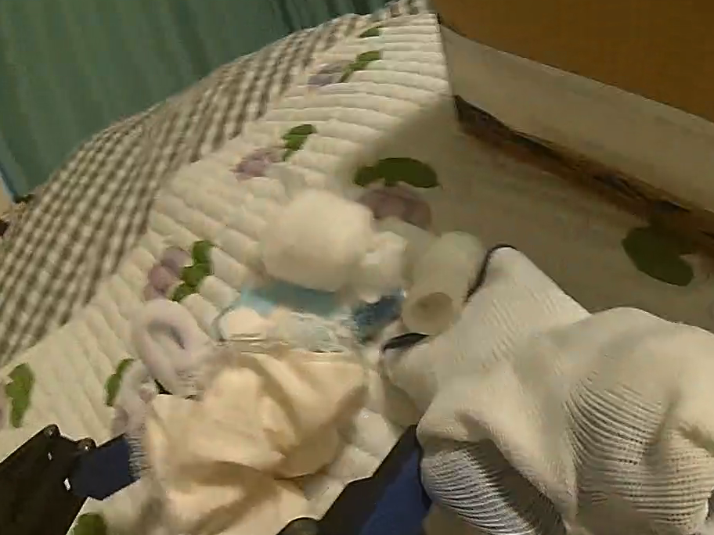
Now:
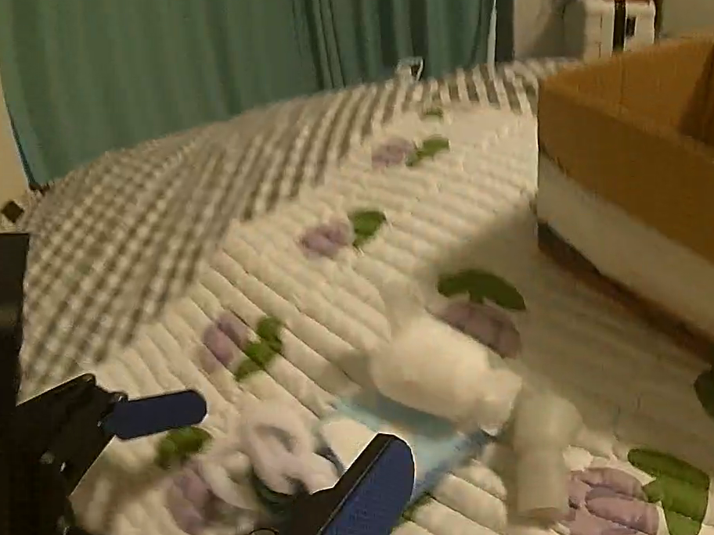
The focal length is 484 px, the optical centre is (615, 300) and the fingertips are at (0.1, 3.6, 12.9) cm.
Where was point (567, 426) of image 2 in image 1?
[453, 282]
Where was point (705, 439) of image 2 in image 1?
[636, 299]
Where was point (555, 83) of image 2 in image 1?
out of view
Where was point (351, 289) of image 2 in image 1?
[273, 197]
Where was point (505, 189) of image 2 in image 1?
[431, 82]
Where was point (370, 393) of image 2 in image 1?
[266, 279]
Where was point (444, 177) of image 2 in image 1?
[373, 82]
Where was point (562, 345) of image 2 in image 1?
[476, 215]
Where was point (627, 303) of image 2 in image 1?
[549, 166]
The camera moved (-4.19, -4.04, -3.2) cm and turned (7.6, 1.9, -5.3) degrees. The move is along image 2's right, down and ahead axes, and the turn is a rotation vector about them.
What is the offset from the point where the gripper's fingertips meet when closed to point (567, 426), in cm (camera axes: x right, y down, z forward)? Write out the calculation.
Match in image 1: (453, 282)
Lens distortion: small
Without the rotation = (453, 282) rotated by (-7.6, -1.9, 5.3) degrees = (434, 331)
Shift in x = 434 - 567 = -133 px
Pixels from centre = 434 - 615 = -181 px
Depth = (focal length * move right - pixels from centre * move ahead) / shift = (484 * (-4.19) - (-181) * (-3.2)) / (-133) = (-2027.96 - 579.2) / (-133) = -2607.16 / (-133) = 19.6 cm
Right of the camera ~ -2.0 cm
Down from the camera ~ 5.3 cm
Offset = (right, down, depth) - fingertips = (-2.0, 5.3, 19.6) - (0.1, 3.6, 12.9) = (-2.1, 1.7, 6.7) cm
Between the fingers? no
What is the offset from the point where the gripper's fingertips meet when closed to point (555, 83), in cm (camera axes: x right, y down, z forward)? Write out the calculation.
Match in image 1: out of view, so can't triangulate
Estimated depth ~ 22.1 cm
Right of the camera ~ -3.0 cm
Down from the camera ~ -10.7 cm
Offset = (right, down, depth) - fingertips = (-3.0, -10.7, 22.1) - (0.1, 3.6, 12.9) = (-3.1, -14.3, 9.2) cm
Between the fingers? no
